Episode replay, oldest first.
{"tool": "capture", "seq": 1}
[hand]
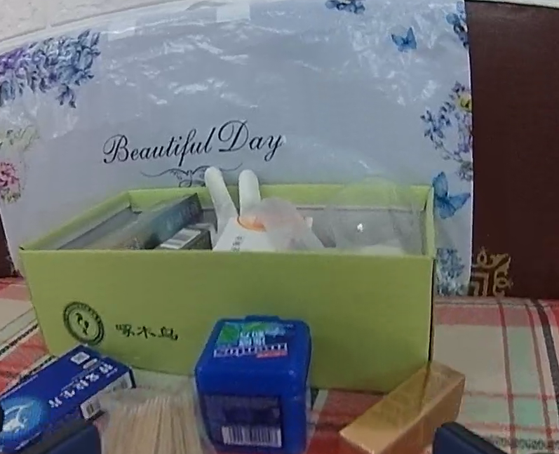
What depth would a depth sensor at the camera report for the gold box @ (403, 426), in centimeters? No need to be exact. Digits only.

23

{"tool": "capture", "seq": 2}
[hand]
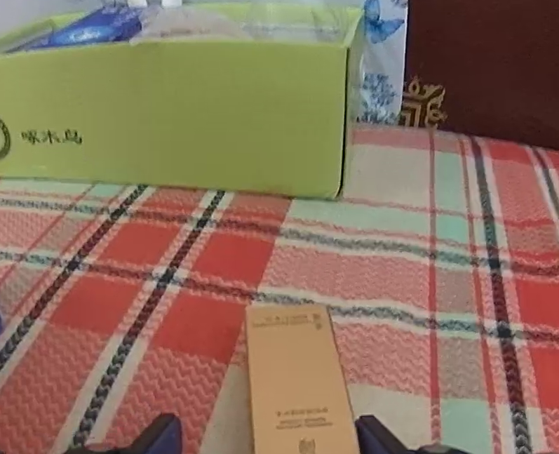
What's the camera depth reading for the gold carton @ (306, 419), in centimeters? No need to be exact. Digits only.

13

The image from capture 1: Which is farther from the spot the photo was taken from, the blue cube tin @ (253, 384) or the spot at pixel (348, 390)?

spot at pixel (348, 390)

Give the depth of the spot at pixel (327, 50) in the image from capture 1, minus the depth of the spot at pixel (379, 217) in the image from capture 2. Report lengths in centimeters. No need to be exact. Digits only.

12

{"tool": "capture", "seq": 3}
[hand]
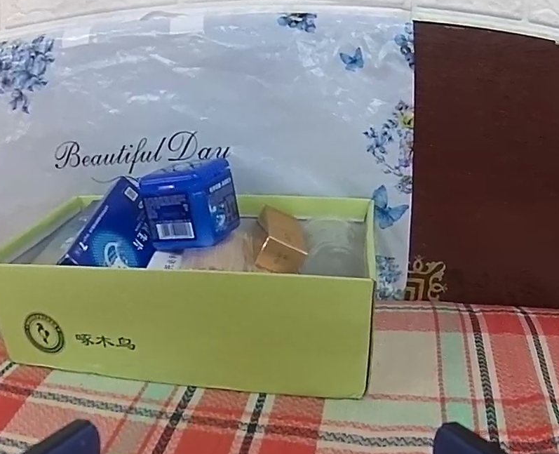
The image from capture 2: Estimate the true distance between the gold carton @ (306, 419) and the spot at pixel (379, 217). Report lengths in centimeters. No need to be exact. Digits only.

17

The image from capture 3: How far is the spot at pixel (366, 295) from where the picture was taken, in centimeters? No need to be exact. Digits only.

29

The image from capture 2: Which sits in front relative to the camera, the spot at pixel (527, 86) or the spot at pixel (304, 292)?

spot at pixel (304, 292)

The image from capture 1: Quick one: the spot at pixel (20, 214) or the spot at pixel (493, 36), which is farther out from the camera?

spot at pixel (20, 214)

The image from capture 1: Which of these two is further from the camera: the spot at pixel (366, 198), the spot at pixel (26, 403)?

spot at pixel (366, 198)

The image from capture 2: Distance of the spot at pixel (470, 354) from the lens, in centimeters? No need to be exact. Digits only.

20

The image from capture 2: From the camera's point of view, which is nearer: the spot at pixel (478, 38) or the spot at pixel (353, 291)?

spot at pixel (353, 291)

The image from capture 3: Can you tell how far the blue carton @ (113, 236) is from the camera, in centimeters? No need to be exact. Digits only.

36

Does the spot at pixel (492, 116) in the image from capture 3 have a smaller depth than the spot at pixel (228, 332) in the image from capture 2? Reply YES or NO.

NO

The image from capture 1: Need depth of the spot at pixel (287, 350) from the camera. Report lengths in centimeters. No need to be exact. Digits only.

25

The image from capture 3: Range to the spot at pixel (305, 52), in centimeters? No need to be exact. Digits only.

41

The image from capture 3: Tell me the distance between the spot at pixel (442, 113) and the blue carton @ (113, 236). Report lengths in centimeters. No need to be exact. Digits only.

28

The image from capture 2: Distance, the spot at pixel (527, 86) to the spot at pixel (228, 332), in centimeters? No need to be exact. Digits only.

32

